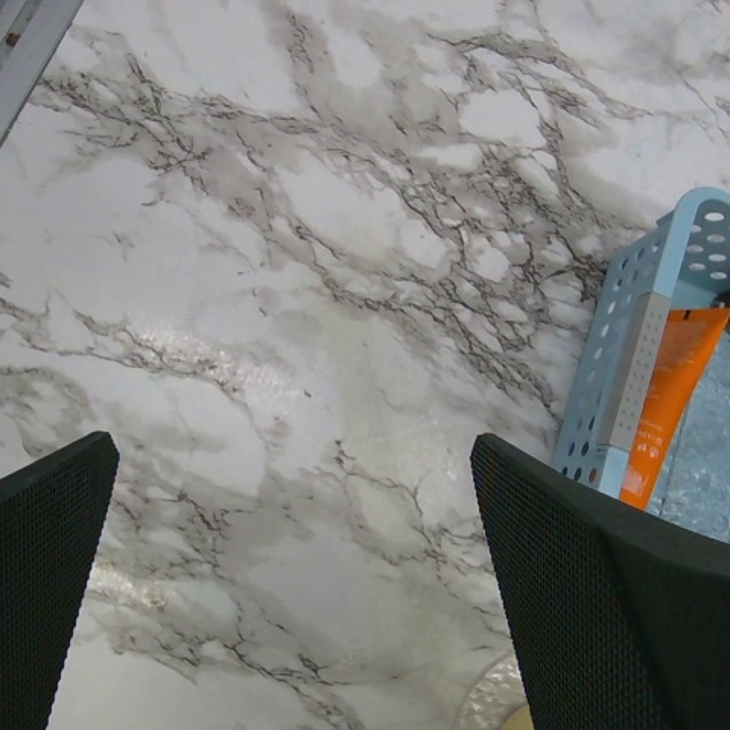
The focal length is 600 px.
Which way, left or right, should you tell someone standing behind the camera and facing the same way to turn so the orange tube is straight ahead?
right
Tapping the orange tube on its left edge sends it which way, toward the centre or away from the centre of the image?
away from the centre
